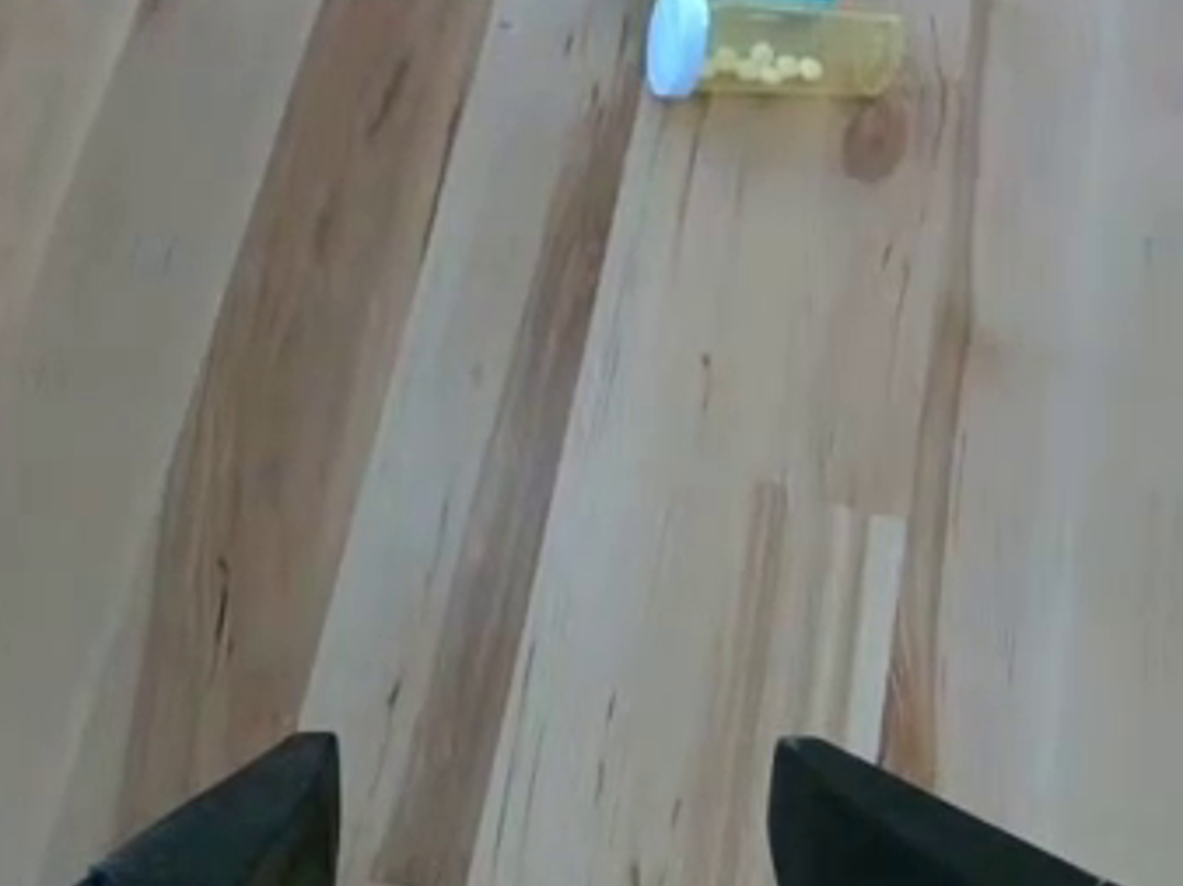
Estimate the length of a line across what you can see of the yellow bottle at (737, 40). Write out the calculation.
Actual size ~ 6.8 cm
Edges: (649, 40), (901, 40)
Size in the image = 901 - 649 = 252 px
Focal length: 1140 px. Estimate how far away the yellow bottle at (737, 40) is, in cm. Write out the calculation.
Depth = focal length * actual size / size in the image = 1140 * 6.8 / 252 = 30.8 cm
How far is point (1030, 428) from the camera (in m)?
0.29
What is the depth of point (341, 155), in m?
0.28
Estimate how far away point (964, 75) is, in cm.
31.3
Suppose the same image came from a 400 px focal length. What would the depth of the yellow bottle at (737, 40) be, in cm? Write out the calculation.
Depth = focal length * actual size / size in the image = 400 * 6.8 / 252 = 10.8 cm
